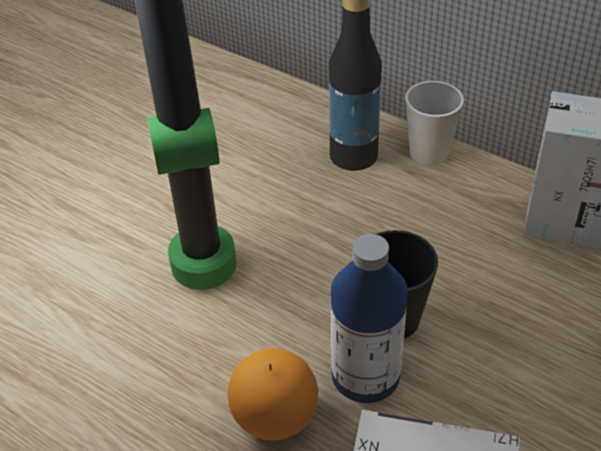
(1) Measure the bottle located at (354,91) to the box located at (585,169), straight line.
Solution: 0.26 m
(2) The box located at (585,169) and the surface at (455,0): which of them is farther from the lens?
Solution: The surface at (455,0)
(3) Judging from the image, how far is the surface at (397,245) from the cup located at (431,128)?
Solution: 0.20 m
